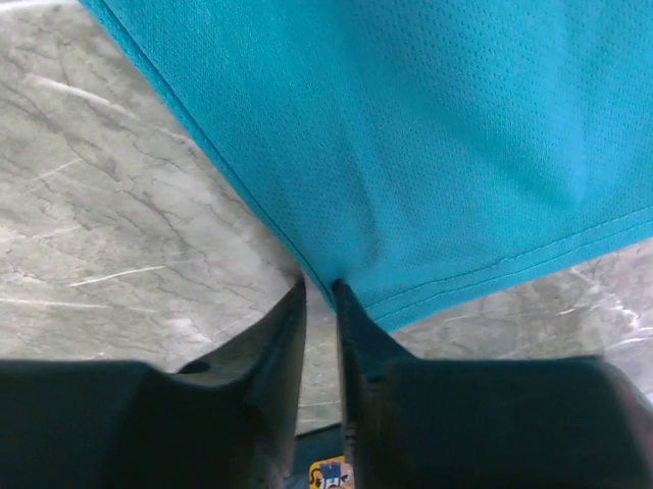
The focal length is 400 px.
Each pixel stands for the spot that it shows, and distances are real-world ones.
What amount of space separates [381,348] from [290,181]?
0.159 feet

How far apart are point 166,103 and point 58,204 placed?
0.145 ft

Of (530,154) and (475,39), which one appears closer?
(475,39)

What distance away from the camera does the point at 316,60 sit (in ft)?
0.273

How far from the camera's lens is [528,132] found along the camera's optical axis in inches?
4.06

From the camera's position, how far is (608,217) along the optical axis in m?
0.141

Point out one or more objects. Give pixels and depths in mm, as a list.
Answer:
- shirt [408,133]: 100 mm

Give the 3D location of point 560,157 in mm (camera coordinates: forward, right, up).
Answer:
(111, 63, 24)

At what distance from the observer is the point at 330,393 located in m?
0.236

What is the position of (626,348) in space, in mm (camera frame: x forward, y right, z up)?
(265, 195, -71)

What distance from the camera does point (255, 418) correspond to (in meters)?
0.060

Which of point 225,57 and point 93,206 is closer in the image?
point 225,57

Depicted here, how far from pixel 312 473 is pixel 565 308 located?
189 millimetres

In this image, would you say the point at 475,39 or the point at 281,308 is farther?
the point at 281,308

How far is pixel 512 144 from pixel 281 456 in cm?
9.5

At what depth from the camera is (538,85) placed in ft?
0.309

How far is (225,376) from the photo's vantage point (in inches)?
2.65

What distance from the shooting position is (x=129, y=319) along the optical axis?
0.146 m
